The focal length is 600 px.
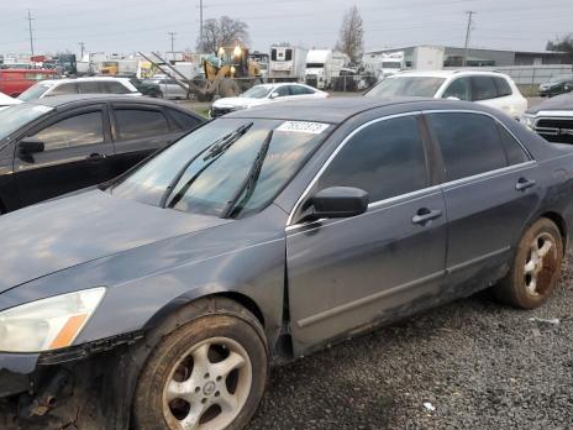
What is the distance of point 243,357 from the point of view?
2.87 meters

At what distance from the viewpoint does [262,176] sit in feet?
11.1

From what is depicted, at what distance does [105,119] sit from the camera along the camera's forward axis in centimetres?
670

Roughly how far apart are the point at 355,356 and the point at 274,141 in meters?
1.47

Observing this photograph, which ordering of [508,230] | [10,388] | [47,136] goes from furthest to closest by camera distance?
[47,136], [508,230], [10,388]

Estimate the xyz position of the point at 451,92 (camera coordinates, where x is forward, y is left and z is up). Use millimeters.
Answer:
(10624, -2823, 2106)

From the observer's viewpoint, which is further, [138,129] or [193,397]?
[138,129]

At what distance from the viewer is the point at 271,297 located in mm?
2986

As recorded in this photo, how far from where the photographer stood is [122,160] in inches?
261

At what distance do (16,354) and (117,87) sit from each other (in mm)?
16197

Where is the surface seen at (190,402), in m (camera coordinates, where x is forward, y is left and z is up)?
(2.75, 0.44, -0.87)

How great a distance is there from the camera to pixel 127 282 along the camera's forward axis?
259 centimetres

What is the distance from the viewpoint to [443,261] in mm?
3857

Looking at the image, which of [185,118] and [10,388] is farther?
[185,118]

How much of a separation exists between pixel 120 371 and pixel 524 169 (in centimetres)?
328

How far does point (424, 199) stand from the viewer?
3742 mm

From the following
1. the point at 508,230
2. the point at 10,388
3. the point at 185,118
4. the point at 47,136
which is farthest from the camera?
the point at 185,118

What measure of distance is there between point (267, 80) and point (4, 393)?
41.5m

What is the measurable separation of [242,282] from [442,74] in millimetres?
8871

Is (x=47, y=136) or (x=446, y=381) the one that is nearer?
(x=446, y=381)

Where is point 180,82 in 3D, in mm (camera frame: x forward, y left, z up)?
(32107, 5625, 7052)

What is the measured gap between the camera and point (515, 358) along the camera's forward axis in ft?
12.8

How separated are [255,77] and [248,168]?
32.9m
